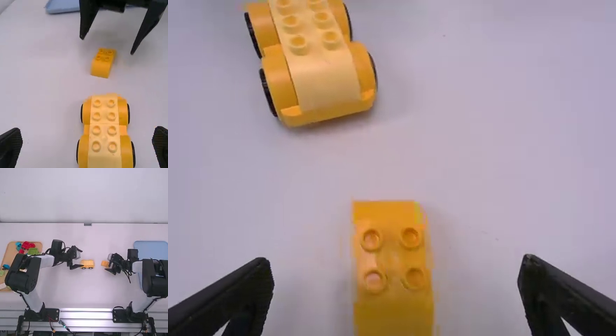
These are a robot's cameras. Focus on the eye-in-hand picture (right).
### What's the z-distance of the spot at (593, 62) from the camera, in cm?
About 22.4 cm.

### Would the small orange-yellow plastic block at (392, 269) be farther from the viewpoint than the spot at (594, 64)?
Nope

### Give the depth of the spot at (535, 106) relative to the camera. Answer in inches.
Approximately 7.6 in.

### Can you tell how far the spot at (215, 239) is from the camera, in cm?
That's 12.7 cm.

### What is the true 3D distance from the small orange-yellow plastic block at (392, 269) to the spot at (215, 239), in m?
approx 0.087 m

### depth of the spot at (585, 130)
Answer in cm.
Somewhere near 18.8 cm.

